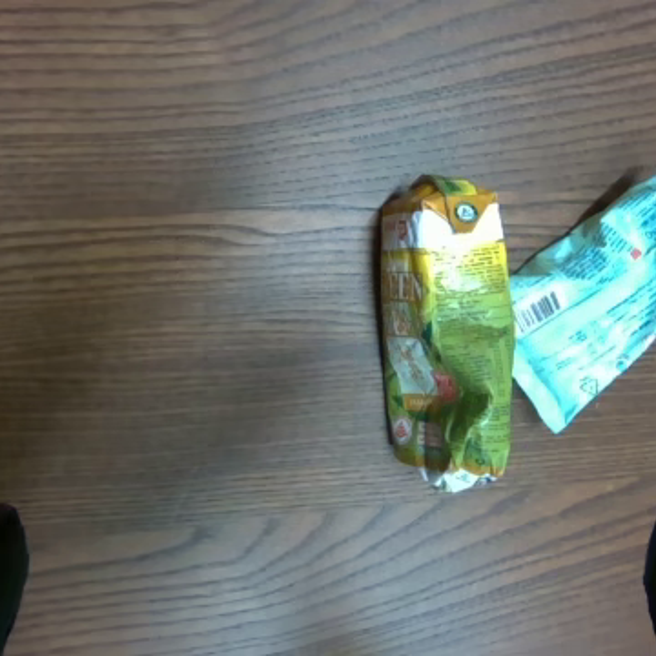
Q: Please estimate how far the barcode at (540,310) lies ahead of the gripper tips along its pointing axis. Measure in centimeters. Answer in a sentence.
A: The fingertips would come level with the barcode at (540,310) after a forward move of 19.8 cm.
Q: how far in front of the tool tip is the teal packet at (635,276), along the approach
Measure in centimeters. Answer in a sentence.
A: To be level with the teal packet at (635,276), the gripper must still advance 20.7 cm.
Q: How far left or right should I steer the arm to line up with the barcode at (540,310), in centimeters? Answer in a sentence.
A: Taken left-right from the claw, the barcode at (540,310) is located 10.6 cm right.
Q: lateral offset of the teal packet at (635,276) from the end effector's fingertips. Measure in centimeters. Answer in a sentence.
A: Compared with the fingertips, the teal packet at (635,276) sits off to the side by 15.5 cm right.
